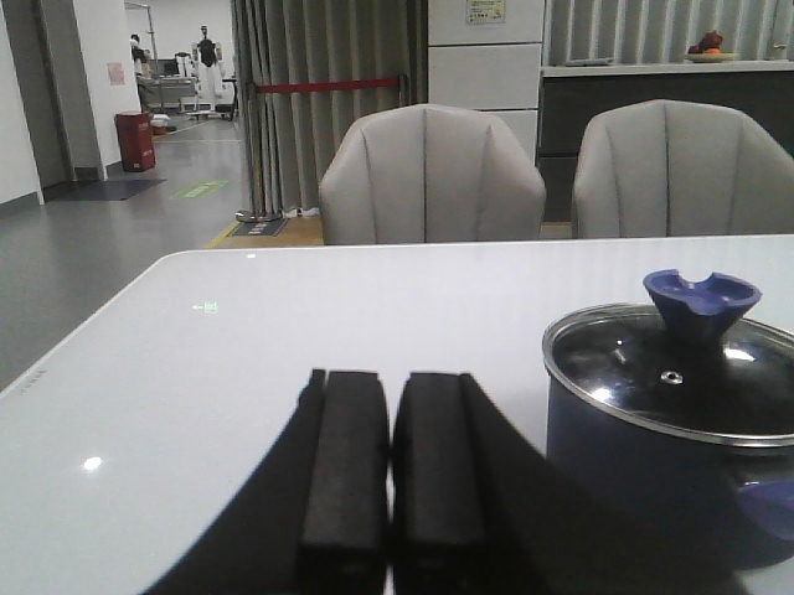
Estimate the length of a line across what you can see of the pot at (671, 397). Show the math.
Physical span ~ 14.9 cm
Edge pixels: (668, 270), (668, 532)
Span in pixels = 532 - 270 = 262 px
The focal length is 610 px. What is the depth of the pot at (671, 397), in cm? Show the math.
Depth = focal length * physical span / span in pixels = 610 * 14.9 / 262 = 34.7 cm
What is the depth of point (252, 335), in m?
0.626
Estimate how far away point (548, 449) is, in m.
0.400
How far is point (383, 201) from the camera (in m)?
1.337
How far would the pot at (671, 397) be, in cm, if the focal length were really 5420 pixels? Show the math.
Depth = focal length * physical span / span in pixels = 5420 * 14.9 / 262 = 308.2 cm
